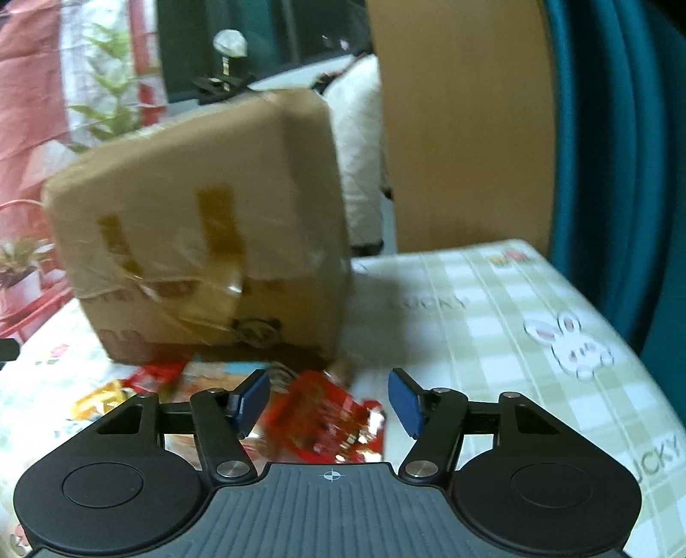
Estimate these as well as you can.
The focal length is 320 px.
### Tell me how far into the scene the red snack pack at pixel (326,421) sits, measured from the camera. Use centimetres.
21.1 centimetres

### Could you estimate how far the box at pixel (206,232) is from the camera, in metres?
0.213 metres

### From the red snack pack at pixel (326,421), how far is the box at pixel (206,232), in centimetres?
15.7 centimetres

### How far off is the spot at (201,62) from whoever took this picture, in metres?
1.343 metres

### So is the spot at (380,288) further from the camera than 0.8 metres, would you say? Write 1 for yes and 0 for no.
0

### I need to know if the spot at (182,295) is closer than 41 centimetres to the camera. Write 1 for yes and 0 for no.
1

